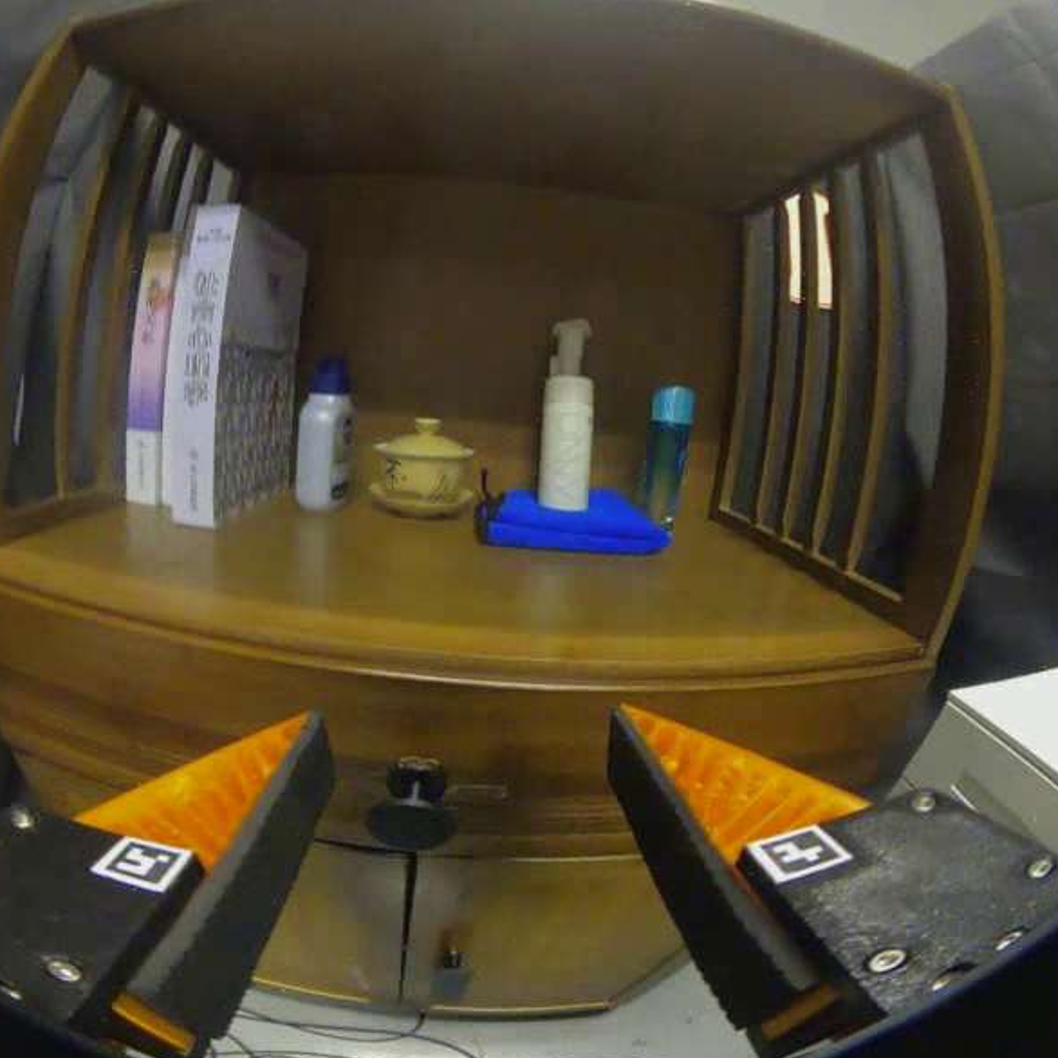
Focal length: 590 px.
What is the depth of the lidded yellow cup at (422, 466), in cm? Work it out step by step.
Physical size ≈ 7.3 cm
Edges: (380, 466), (473, 466)
Apparent size = 473 - 380 = 93 px
Depth = focal length × physical size / apparent size = 590 × 7.3 / 93 = 46.3 cm
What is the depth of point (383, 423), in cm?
56.7
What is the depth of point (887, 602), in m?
0.278
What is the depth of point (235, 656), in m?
0.232
